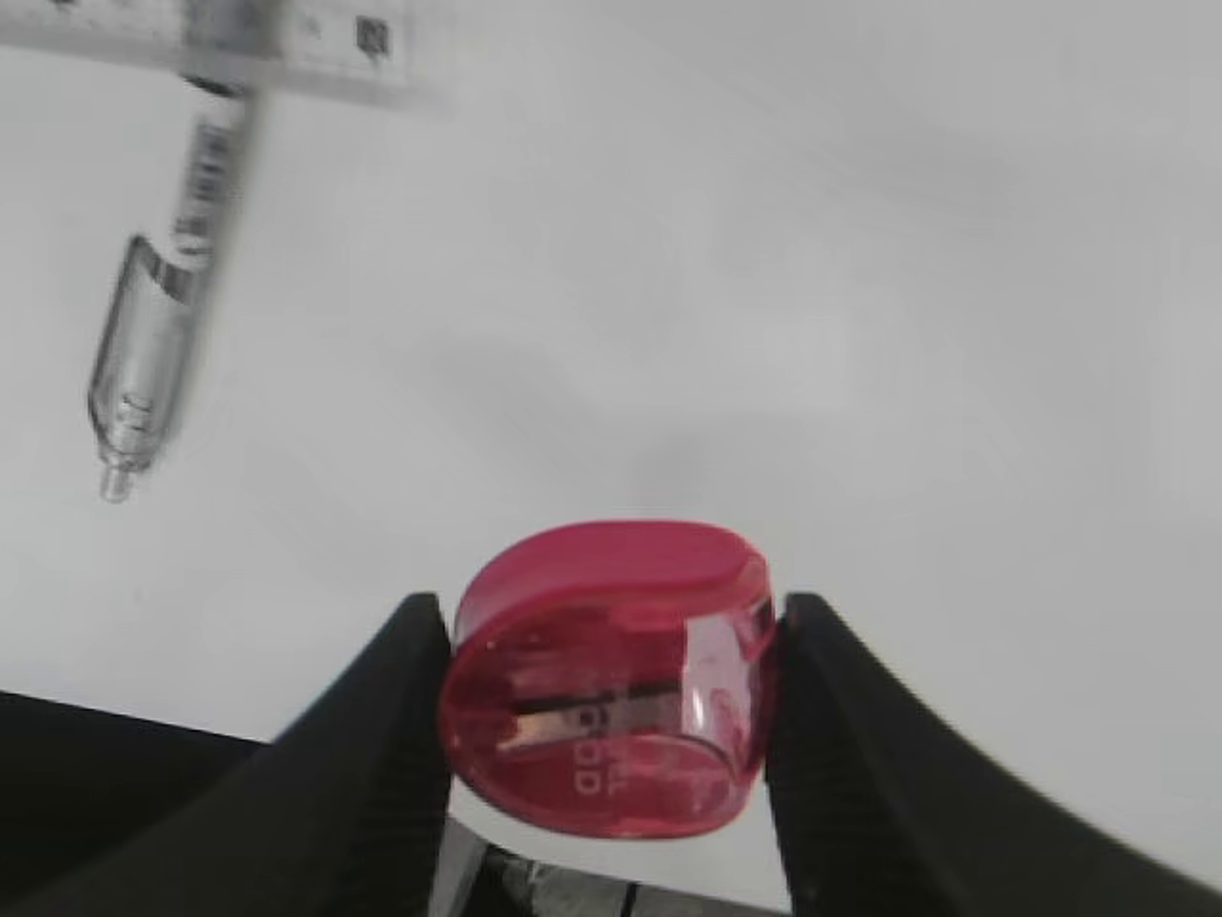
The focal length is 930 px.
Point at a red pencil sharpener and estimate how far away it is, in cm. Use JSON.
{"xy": [611, 698], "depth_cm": 10.8}
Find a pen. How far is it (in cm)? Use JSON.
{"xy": [168, 308], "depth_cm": 18.0}
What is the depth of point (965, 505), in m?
0.201
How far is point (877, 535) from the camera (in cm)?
20.6
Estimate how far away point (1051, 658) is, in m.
0.219
